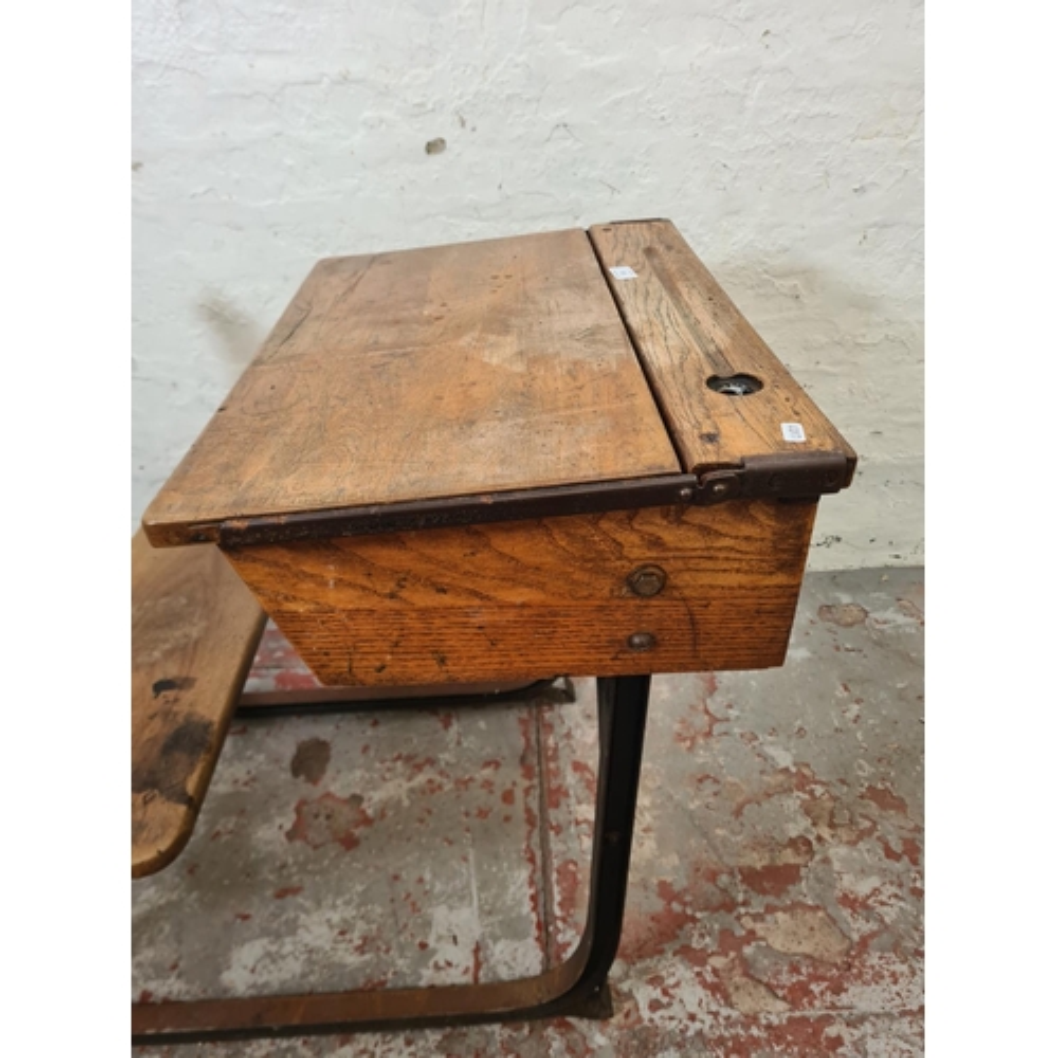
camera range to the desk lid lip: 65.4 cm
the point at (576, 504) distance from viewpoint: 65.3 cm
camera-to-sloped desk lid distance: 76.9 cm
